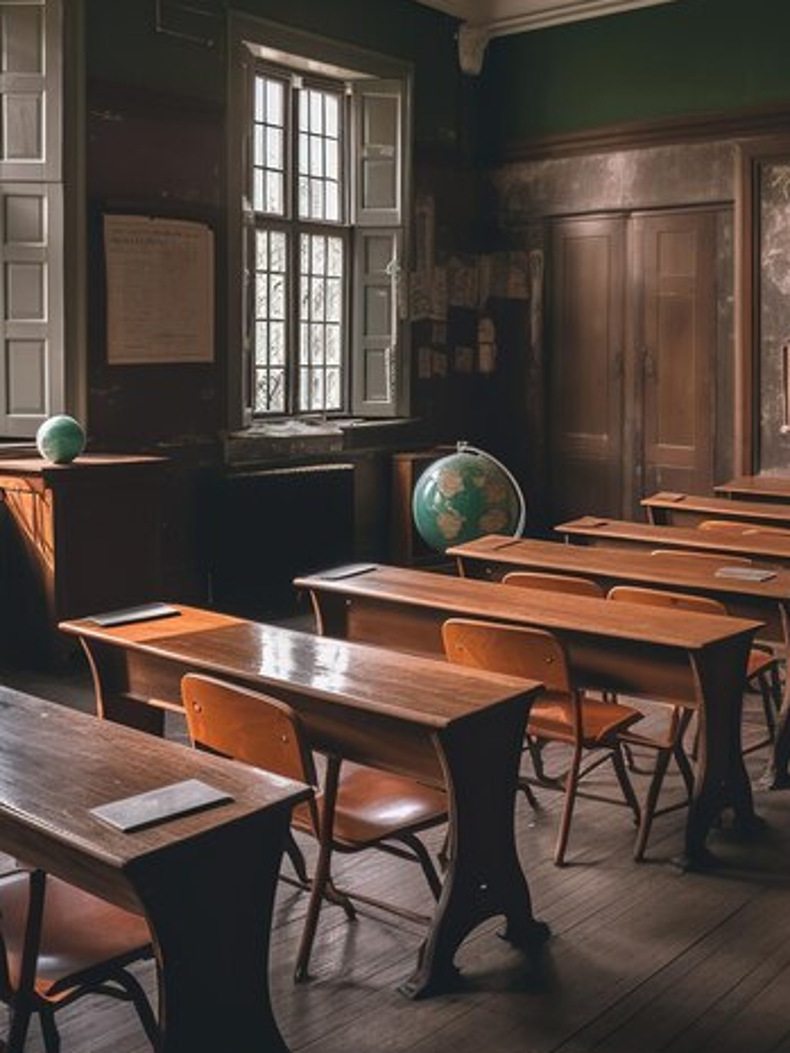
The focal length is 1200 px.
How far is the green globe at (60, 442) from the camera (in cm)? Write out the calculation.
Edges: (60, 414), (60, 465)
Physical span ~ 24.3 cm
Apparent span = 465 - 414 = 51 px
Distance from the camera = focal length * physical span / apparent span = 1200 * 24.3 / 51 = 571.8 cm
